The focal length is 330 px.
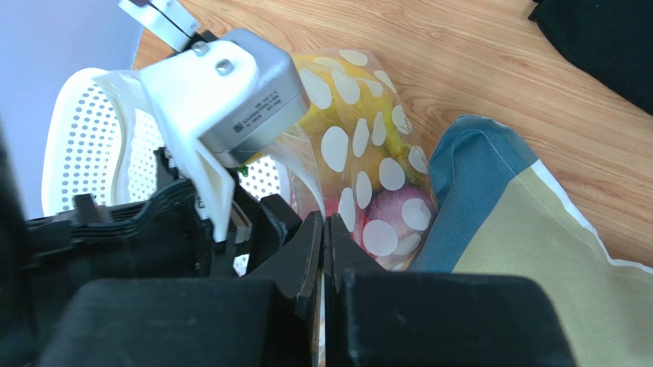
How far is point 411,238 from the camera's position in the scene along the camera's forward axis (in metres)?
0.258

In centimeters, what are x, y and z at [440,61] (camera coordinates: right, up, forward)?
(12.0, 12.3, 33.2)

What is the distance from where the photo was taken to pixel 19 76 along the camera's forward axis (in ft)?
1.401

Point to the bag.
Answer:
[360,145]

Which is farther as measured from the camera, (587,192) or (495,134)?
(587,192)

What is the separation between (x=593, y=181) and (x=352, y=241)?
11.78 inches

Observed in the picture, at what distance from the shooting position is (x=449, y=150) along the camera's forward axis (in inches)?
10.43

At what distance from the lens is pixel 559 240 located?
0.234 metres

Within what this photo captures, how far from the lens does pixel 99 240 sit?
127 mm

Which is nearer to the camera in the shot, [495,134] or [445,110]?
[495,134]

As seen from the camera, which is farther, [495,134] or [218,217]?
[495,134]

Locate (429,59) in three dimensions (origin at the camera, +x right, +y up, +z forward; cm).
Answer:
(11.0, 12.6, 33.6)

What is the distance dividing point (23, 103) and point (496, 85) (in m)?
0.590

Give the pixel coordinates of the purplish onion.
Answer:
(387,218)

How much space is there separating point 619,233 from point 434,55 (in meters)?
0.233

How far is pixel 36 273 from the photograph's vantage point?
111mm

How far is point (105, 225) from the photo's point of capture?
13.1cm

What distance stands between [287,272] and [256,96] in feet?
0.216

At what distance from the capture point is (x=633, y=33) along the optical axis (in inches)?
10.44
